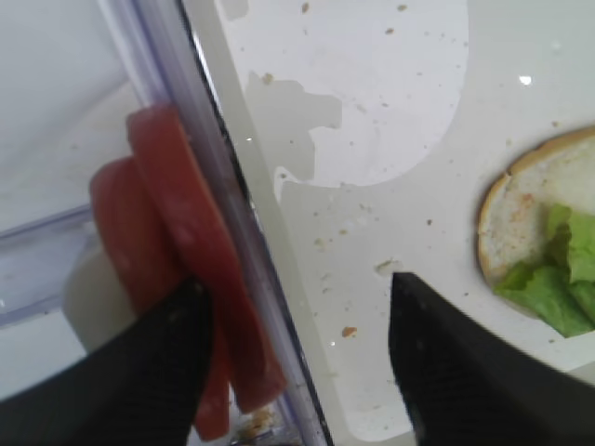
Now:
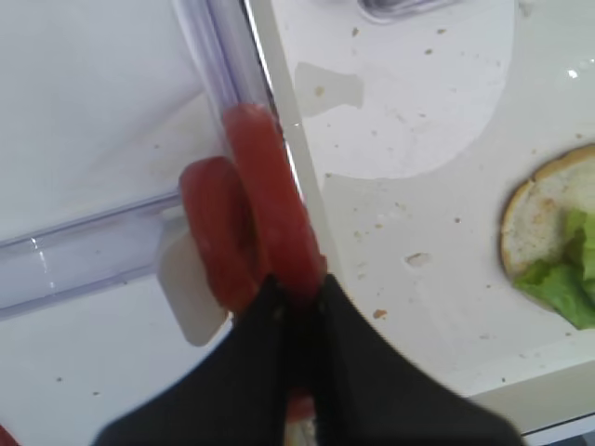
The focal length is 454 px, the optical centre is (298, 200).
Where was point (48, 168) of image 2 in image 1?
out of view
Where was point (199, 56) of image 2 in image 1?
[120, 36]
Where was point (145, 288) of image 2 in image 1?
hidden
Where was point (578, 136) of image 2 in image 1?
[555, 124]
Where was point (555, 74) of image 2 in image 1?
[528, 55]
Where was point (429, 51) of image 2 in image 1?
[389, 30]
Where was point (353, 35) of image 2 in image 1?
[303, 12]
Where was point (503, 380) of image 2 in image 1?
hidden
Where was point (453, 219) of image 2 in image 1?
[425, 221]
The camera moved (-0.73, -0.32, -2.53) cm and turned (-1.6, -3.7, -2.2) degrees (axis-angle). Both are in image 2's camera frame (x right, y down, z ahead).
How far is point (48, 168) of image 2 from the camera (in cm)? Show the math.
Same point in image 1: out of view, so can't triangulate
Estimated depth ≈ 18.0 cm
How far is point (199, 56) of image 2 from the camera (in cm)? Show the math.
Same point in image 1: (120, 36)
Lens distortion: small
Corrected for the turn = (120, 36) rotated by (1.6, 3.7, 2.2) degrees = (158, 19)
Parallax in x = 158 - 199 = -41 px
Pixels from centre = 158 - 298 = -140 px
Depth = (focal length · move right - pixels from centre · move ahead) / parallax = (454 · (-0.73) - (-140) · (-2.53)) / (-41) = (-331.42 - 354.2) / (-41) = -685.62 / (-41) = 16.7 cm
